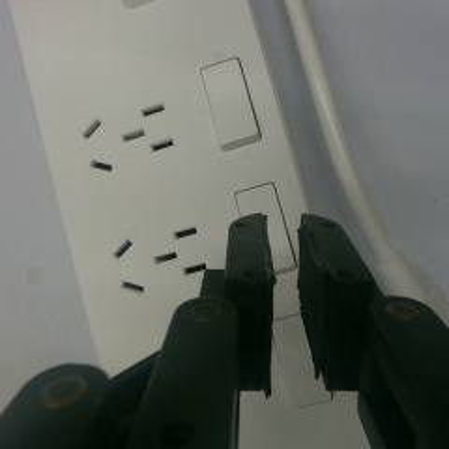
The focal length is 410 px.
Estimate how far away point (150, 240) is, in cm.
14.1
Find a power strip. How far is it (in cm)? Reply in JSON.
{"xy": [169, 148], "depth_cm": 14.0}
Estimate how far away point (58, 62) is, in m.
0.15
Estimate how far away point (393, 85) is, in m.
0.15
